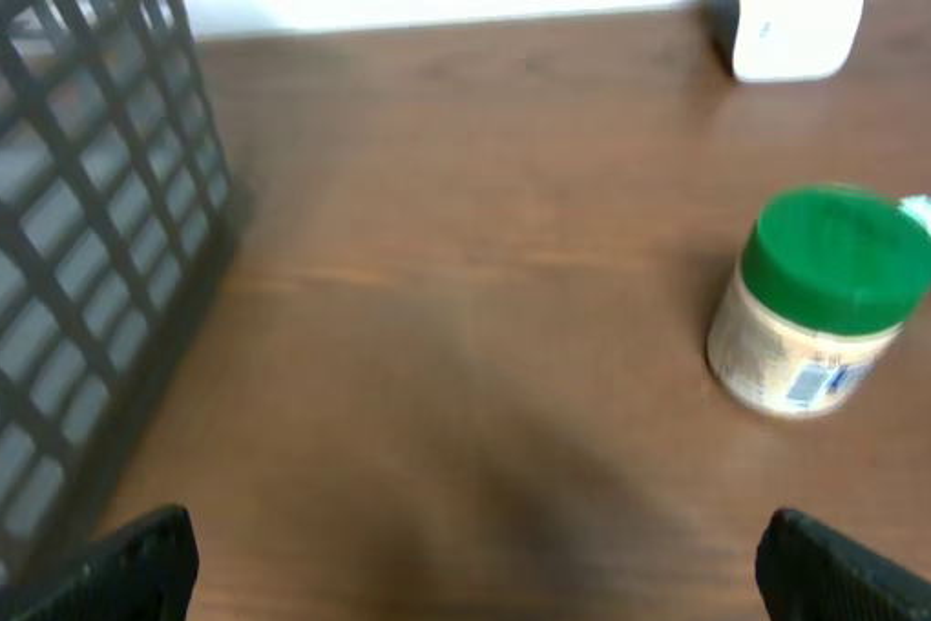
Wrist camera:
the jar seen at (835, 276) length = 102 mm.
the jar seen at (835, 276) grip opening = 66 mm.
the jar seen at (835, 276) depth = 214 mm.
